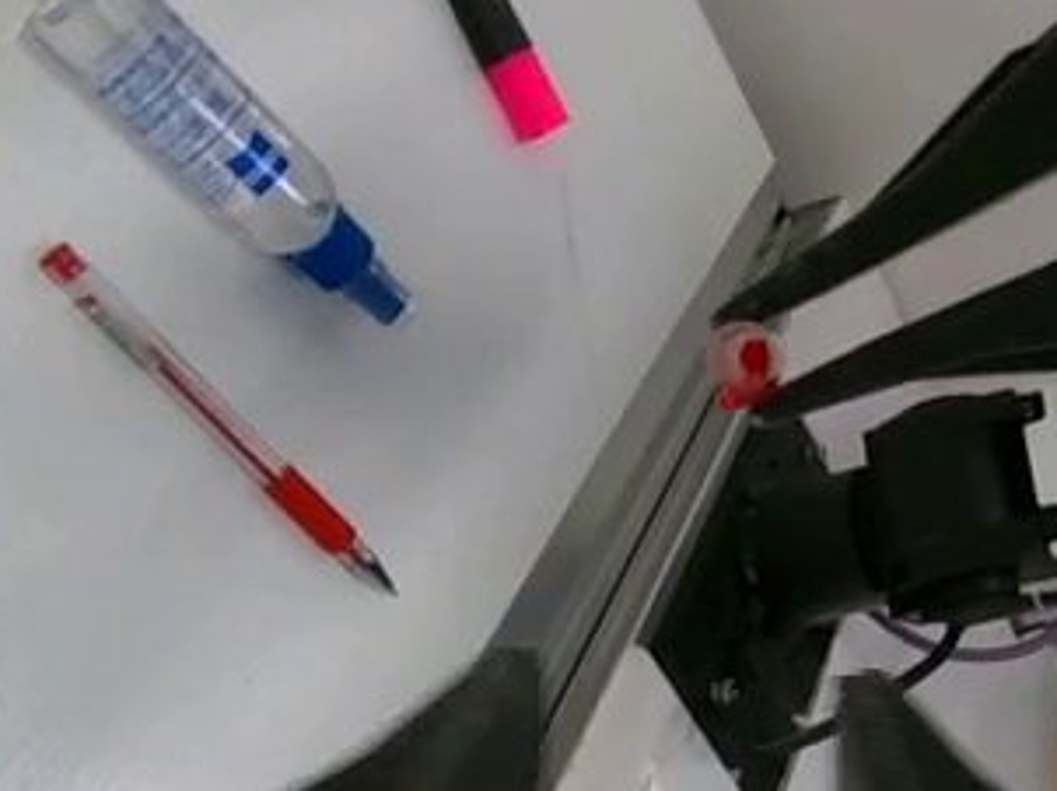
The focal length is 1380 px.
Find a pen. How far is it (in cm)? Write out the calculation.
Location: (295, 495)
Edges: (46, 250), (393, 591)
Size in the image = √((393 - 46)² + (591 - 250)²) = 487 px
Physical size ≈ 13.5 cm
Distance from the camera = focal length · physical size / size in the image = 1380 · 13.5 / 487 = 38.3 cm
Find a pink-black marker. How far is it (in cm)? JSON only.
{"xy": [512, 68], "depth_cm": 53.2}
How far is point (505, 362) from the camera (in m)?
0.507
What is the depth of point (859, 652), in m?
0.716
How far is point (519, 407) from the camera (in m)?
0.507
